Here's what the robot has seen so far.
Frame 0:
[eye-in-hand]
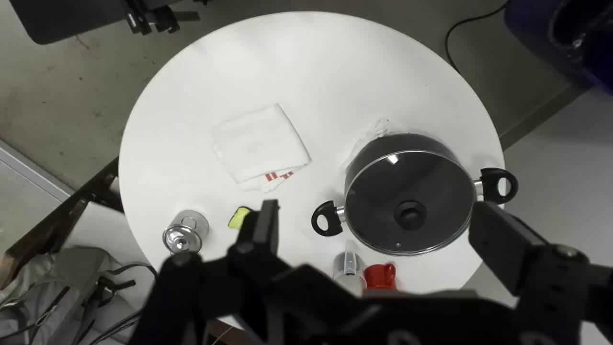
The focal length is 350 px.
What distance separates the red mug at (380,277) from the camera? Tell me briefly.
0.863 m or so.

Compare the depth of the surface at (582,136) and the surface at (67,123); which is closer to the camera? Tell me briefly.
The surface at (582,136) is the nearer one.

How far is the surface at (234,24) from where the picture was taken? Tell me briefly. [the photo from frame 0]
It's about 0.660 m away.

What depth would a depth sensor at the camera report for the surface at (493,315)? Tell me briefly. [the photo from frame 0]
0.091 m, roughly.

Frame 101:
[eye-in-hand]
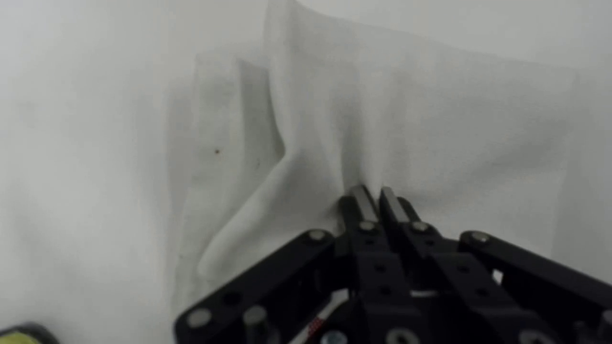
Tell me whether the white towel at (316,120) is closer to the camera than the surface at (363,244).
No.

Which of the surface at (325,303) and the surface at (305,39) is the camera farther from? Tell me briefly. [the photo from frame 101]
I think the surface at (305,39).

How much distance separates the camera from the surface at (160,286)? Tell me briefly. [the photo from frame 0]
It's 0.095 m away.

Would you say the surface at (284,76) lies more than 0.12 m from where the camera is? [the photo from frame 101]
Yes.

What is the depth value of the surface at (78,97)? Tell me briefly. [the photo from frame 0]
Roughly 1.555 m from the viewpoint.

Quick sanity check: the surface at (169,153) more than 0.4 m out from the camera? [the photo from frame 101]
No.

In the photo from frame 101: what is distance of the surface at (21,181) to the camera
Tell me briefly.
The depth is 0.179 m.

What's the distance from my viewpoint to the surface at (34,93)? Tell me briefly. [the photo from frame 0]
Approximately 1.562 m.

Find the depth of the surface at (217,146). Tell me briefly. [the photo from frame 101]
Maybe 0.168 m.

